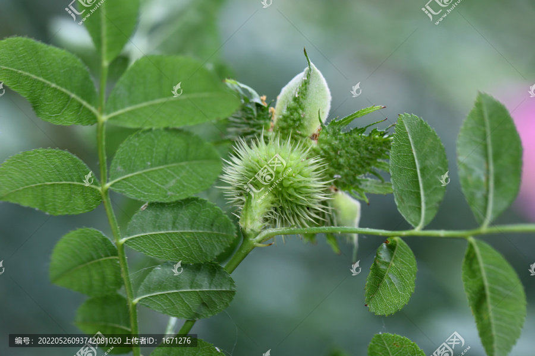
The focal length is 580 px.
- From this photo, how wide is the spiky green fruit located at [276, 184], in centimeters? Just the number.
= 1.7
- open gripper how much for the green leaflet located at [489, 159], in centimeters? Just the number.
= 1.0
- How far is the spiky green fruit located at [276, 184] from me, looking through this camera, in centimeters? Just the number.
= 10.2
- Sanity check: how long is the leaf midrib located at [490, 168] really, in centimeters? Just the number.
= 1.8
- Between the green leaflet located at [489, 159] and the spiky green fruit located at [276, 184], what's the distance, in centimeters? Just the number.
= 3.5
- how big is the green leaflet located at [489, 159] lengthwise
Answer in centimeters. Just the number.
= 1.9
